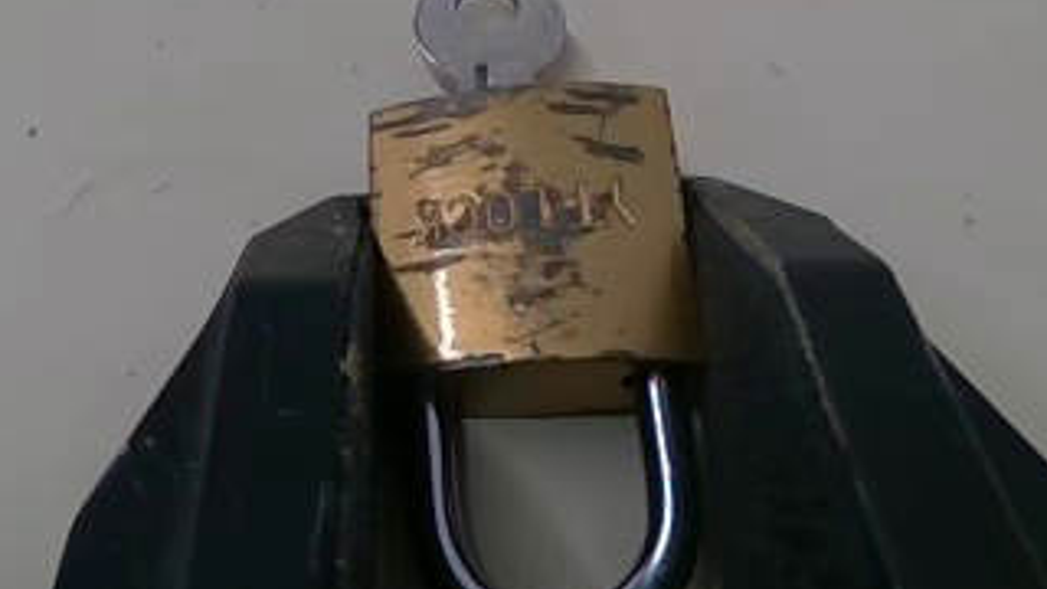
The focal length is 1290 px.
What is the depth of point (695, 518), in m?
0.088
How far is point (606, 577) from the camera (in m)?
0.093
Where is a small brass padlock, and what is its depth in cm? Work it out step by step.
Pixel: (528, 204)
Endpoints: (390, 329), (692, 292)
Size in pixels = sqrt((692 - 390)**2 + (329 - 292)**2) = 304 px
True size ~ 2.2 cm
Distance = focal length * true size / size in pixels = 1290 * 2.2 / 304 = 9.3 cm
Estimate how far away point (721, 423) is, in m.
0.084
